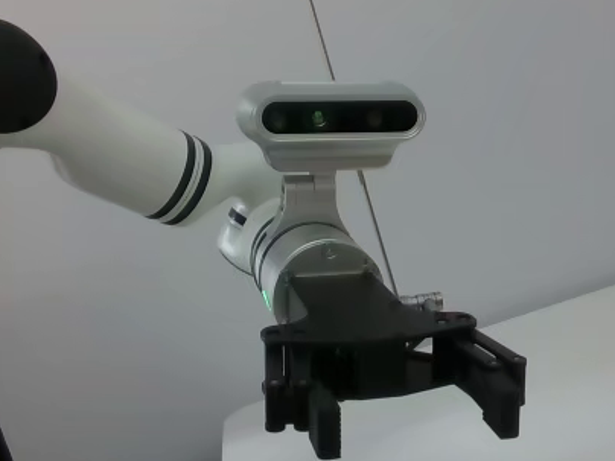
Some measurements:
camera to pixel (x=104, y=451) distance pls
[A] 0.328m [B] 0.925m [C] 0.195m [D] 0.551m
[B]
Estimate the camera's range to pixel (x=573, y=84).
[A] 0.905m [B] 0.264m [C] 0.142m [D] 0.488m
[A]
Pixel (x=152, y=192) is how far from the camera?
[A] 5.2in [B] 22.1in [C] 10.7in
[B]
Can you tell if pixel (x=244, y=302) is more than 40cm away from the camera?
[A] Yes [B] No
[A]
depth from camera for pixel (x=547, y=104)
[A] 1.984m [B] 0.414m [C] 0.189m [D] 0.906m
[D]
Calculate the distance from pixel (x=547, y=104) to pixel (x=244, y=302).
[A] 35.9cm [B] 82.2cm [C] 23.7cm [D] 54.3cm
[A]
